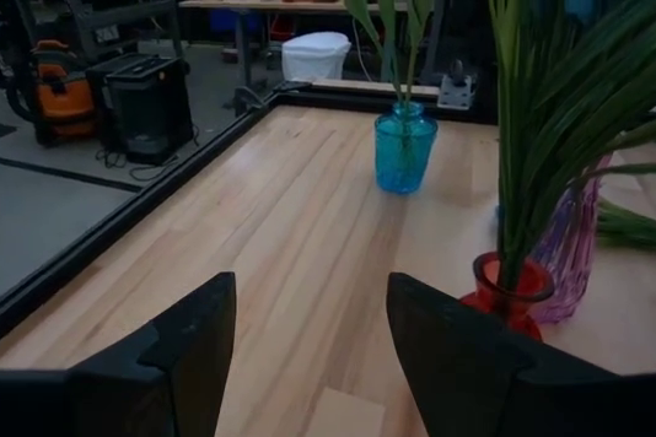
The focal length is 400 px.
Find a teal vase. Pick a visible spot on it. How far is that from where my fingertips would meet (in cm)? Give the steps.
Where the fingertips would meet: at (318, 294), depth ≈ 11.0 cm
Teal vase: at (406, 130), depth ≈ 43.6 cm
Ahead = object depth - fingertip depth = 43.6 - 11.0 = 32.6 cm
Right of the fingertips ≈ 12.7 cm
Down from the fingertips ≈ -12.2 cm
Distance = √(ahead² + right² + down²) = √(32.6² + 12.7² + (-12.2)²) = 37.1 cm
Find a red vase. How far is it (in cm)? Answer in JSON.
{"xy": [495, 301], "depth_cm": 19.8}
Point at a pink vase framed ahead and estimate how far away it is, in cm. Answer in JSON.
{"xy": [564, 249], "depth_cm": 27.7}
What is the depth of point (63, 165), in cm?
237.3
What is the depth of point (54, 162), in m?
2.41
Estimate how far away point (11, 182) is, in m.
2.22
